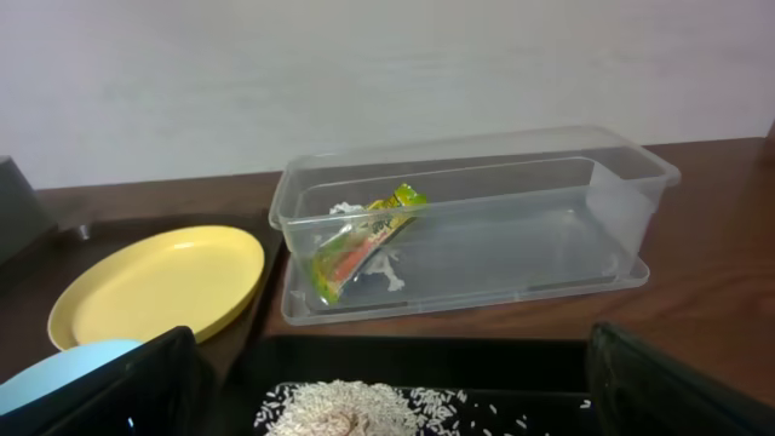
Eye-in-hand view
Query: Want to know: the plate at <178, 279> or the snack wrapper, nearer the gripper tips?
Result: The snack wrapper
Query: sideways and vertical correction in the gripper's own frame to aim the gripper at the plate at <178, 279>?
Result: Left by 21.1cm, down by 15.2cm
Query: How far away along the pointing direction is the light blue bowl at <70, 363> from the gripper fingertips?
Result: 12.2cm
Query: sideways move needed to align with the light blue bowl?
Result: Left by 21.0cm
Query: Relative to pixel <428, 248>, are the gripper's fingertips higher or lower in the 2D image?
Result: Lower
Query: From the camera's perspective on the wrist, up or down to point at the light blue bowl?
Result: Down
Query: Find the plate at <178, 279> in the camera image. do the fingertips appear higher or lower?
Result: Lower
